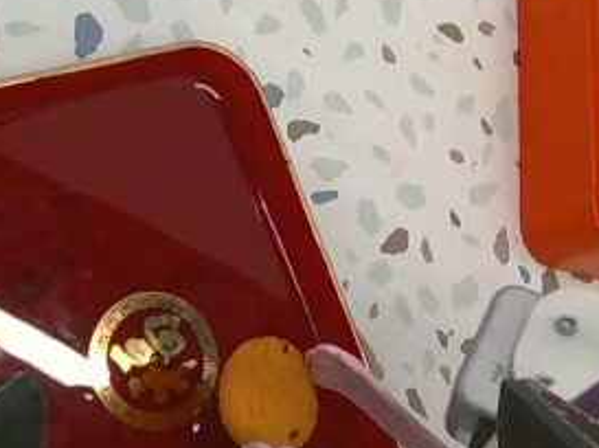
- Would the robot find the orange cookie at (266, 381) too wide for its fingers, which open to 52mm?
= No.
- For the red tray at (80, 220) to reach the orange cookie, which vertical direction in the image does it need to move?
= down
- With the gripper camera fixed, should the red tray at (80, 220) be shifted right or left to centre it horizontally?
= right
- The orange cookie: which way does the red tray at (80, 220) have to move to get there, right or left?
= right
